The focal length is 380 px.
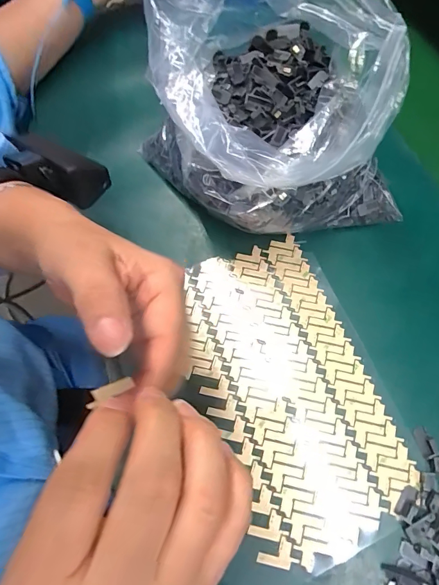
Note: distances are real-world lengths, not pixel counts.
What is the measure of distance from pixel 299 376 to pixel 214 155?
177mm

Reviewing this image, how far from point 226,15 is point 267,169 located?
0.163m

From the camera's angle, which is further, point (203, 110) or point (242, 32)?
point (242, 32)

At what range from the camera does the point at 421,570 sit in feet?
0.722

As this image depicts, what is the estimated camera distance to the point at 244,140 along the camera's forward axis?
0.273 metres

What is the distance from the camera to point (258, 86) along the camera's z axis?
0.306 m

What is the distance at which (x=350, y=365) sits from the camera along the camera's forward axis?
282 millimetres

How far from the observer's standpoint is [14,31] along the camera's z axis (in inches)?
17.96

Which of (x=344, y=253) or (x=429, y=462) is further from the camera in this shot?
(x=344, y=253)

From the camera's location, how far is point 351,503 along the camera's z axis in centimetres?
24.7

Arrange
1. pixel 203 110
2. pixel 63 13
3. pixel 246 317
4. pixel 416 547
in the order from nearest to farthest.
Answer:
pixel 416 547 < pixel 203 110 < pixel 246 317 < pixel 63 13

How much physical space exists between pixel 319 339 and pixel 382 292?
7.7 cm

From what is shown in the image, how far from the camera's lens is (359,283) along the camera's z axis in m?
0.320

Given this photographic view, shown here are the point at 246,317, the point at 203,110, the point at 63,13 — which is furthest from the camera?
the point at 63,13

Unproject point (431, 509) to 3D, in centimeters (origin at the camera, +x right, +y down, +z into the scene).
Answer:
(14.8, 14.8, 23.1)

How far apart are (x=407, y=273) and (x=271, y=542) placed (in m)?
0.235

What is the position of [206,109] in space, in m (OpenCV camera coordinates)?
(-0.002, -0.137, 0.286)

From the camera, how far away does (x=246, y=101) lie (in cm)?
29.9

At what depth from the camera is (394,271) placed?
0.314 m

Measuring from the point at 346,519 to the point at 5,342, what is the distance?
25.2 centimetres

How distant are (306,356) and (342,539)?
125mm

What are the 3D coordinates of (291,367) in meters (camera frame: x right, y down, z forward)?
(0.064, 0.059, 0.292)
